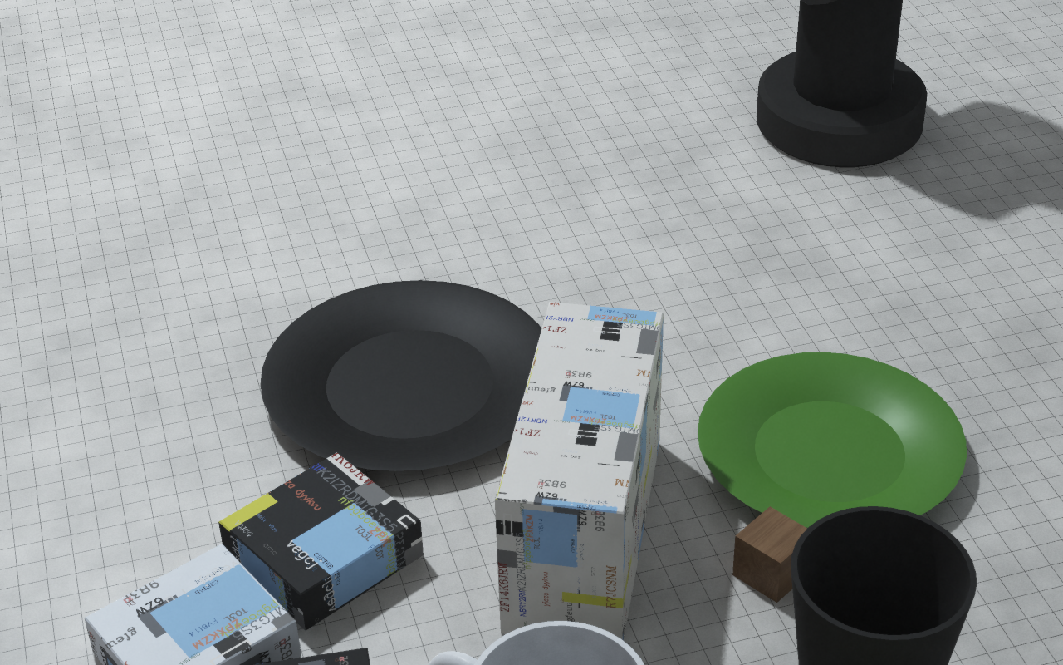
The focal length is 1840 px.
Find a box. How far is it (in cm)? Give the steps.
Pixel: (322, 539)
Endpoints: (256, 579), (388, 494)
Apparent size = √((388 − 256)² + (579 − 494)²) = 157 px
Physical size ≈ 8.9 cm
Distance from the camera = focal length × physical size ÷ apparent size = 1840 × 8.9 ÷ 157 = 104.3 cm
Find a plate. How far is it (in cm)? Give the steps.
Pixel: (830, 437)
Endpoints: (701, 451), (959, 422)
Apparent size = √((959 − 701)² + (451 − 422)²) = 260 px
Physical size ≈ 16.0 cm
Distance from the camera = focal length × physical size ÷ apparent size = 1840 × 16.0 ÷ 260 = 113.2 cm
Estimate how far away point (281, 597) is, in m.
1.02
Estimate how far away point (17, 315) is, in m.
1.24
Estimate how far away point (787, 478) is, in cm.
109.4
